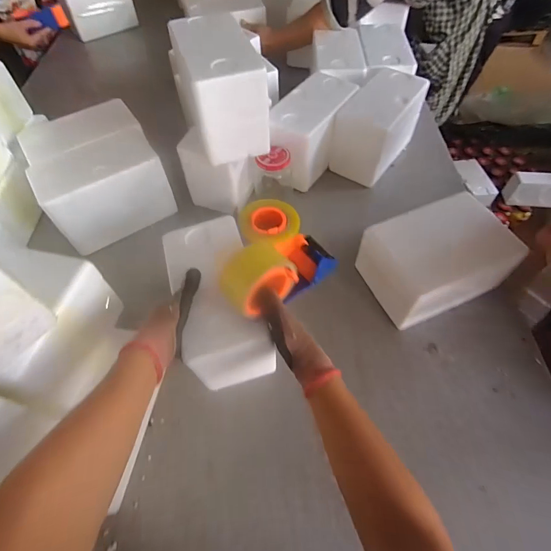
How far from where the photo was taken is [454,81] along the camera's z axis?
115.1cm

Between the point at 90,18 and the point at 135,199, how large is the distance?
993 millimetres

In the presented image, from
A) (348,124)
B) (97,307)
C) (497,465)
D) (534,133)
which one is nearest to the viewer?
(97,307)

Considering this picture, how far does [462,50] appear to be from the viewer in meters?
1.04

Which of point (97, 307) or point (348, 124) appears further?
point (348, 124)

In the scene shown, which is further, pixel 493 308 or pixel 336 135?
pixel 336 135

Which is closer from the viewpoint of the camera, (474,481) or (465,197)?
(474,481)

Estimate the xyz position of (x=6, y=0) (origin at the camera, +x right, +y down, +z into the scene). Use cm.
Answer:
(-91.3, -93.5, 116.0)

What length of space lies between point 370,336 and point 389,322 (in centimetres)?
4.6

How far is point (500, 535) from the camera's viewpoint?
45.3 cm

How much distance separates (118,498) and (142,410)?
243 mm

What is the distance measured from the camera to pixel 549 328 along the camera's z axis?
2.508ft

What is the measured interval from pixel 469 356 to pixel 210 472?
0.46 m

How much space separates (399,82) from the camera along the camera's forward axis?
75.3 cm

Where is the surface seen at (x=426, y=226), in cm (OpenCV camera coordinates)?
(25.0, -8.2, 56.8)

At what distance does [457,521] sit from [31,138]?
982mm

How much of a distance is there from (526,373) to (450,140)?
4.718ft

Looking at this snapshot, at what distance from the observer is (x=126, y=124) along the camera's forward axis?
689 millimetres

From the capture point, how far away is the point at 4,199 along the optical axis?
66.9 centimetres

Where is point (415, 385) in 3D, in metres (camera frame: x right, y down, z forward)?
(0.232, 0.181, 0.564)

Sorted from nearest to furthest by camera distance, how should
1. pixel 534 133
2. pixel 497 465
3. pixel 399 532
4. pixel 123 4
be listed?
pixel 399 532 → pixel 497 465 → pixel 123 4 → pixel 534 133

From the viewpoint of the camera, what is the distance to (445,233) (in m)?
0.57

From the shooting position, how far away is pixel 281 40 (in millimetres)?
996
